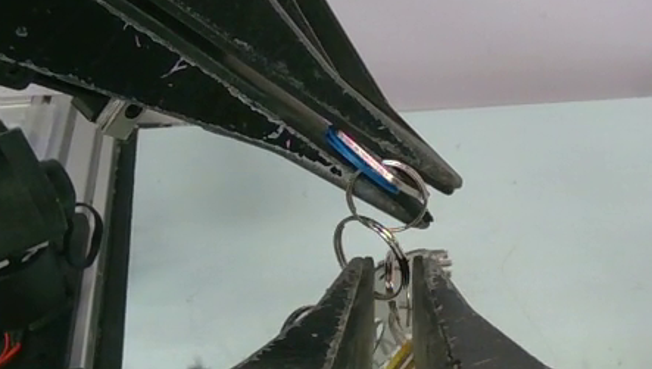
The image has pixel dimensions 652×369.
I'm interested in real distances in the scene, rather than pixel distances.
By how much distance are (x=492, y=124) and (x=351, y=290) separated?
62.5 centimetres

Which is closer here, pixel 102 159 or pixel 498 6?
pixel 102 159

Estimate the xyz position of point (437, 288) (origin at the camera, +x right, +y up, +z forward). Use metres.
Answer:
(0.021, -0.019, 0.115)

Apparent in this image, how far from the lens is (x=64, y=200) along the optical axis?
0.420 meters

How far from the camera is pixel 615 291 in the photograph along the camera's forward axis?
0.509 m

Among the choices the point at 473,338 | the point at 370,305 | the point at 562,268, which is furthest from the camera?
the point at 562,268

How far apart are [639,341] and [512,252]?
0.419 feet

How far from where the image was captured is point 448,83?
2.586ft

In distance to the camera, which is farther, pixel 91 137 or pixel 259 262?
pixel 91 137

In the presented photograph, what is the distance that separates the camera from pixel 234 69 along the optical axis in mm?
132

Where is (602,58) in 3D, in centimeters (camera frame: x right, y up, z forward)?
(36.3, 16.6, 79.7)

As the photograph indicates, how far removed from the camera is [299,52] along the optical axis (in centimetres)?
13.1

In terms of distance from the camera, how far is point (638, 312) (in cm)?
49.2

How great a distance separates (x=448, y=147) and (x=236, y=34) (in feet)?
1.846

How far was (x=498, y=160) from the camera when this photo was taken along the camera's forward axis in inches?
25.70

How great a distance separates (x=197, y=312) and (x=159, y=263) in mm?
64

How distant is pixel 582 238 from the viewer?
0.559 metres

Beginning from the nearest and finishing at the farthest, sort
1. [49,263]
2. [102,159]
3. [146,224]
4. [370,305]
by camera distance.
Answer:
[370,305] → [49,263] → [146,224] → [102,159]

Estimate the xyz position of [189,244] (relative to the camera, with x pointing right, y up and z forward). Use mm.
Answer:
(-114, -51, 550)

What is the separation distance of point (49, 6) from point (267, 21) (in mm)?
38

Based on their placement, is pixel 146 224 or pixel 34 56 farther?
pixel 146 224

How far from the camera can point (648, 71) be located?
82.2 cm

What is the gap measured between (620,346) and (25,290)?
429 mm
